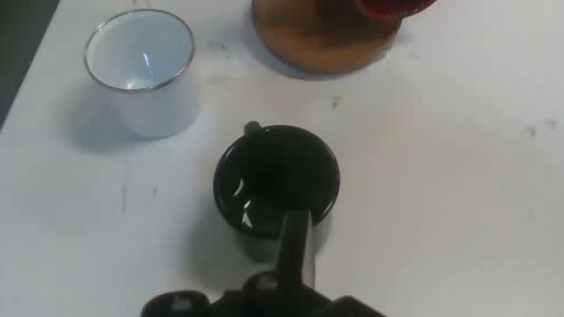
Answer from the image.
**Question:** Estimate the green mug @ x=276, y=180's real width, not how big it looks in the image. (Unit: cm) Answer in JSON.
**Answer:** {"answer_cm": 9.0}

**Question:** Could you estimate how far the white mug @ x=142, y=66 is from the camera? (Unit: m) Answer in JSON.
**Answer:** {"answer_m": 0.574}

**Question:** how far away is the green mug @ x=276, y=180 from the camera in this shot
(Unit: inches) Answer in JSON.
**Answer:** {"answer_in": 20.3}

